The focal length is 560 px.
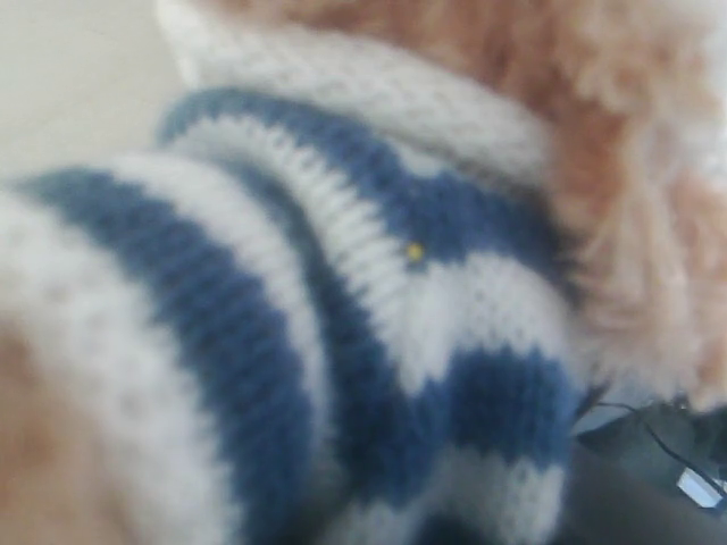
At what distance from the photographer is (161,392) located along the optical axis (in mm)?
58

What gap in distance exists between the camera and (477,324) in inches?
2.86

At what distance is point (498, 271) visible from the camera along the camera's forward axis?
0.074 metres

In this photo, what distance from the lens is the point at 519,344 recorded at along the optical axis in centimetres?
7.3

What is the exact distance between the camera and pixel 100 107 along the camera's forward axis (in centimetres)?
20.8

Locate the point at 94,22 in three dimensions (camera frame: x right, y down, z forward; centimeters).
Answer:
(-9.5, -8.0, 20.1)

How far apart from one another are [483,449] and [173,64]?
0.642ft

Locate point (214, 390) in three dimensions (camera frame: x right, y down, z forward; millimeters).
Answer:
(-16, 15, 60)

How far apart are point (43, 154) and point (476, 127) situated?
0.595 ft

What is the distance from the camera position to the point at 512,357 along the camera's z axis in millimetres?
73

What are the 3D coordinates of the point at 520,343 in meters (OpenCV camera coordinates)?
(0.021, 0.012, 0.073)

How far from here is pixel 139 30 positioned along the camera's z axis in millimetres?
209

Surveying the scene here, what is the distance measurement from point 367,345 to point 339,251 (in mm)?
12

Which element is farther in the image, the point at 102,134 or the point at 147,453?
the point at 102,134

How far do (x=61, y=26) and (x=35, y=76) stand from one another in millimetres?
20

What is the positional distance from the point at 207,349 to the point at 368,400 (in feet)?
0.069

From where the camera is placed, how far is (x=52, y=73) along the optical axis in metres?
0.198

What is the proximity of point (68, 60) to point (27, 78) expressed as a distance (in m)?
0.015

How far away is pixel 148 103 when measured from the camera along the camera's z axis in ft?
0.710
